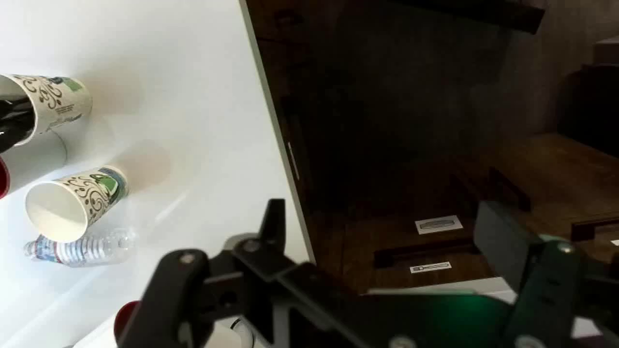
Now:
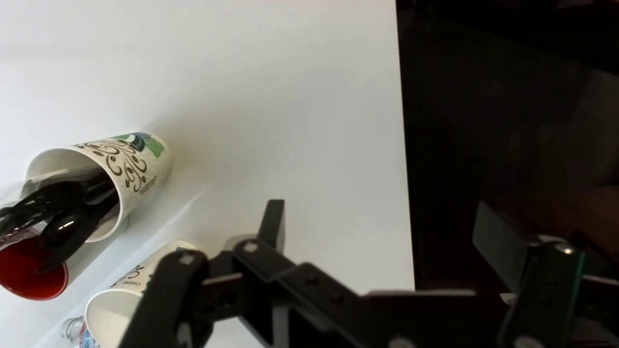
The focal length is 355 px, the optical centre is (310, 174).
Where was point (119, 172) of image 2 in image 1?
[33, 90]
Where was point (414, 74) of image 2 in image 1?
[354, 50]
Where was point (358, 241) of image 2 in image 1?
[238, 149]
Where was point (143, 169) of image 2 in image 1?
[58, 95]
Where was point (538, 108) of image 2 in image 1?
[467, 70]
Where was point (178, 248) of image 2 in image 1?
[103, 168]
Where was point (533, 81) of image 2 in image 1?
[460, 46]
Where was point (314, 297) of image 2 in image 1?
on the gripper
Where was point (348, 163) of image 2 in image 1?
[218, 86]
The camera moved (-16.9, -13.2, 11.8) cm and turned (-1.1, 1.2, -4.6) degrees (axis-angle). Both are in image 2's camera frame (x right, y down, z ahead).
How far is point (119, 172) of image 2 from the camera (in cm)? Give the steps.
Match in image 1: (33, 90)
Lens distortion: small
With the camera's turn undone = (33, 90) rotated by (1.1, -1.2, 4.6) degrees = (27, 59)
Disparity in y = 59 - 172 = -113 px
Pixels from centre = 59 - 174 = -115 px
Depth = (focal length · move down - pixels from centre · move ahead) / disparity = (355 · (-13.2) - (-115) · 11.8) / (-113) = (-4686 - (-1357)) / (-113) = -3329 / (-113) = 29.5 cm
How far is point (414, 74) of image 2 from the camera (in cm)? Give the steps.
Match in image 1: (354, 50)
Lens distortion: small
With the camera's turn undone = (354, 50) rotated by (1.1, -1.2, 4.6) degrees = (357, 46)
Disparity in x = 357 - 414 = -57 px
Pixels from centre = 357 - 310 = 47 px
Depth = (focal length · move right - pixels from centre · move ahead) / disparity = (355 · (-16.9) - 47 · 11.8) / (-57) = (-5999.5 - 554.6) / (-57) = -6554.1 / (-57) = 115.0 cm
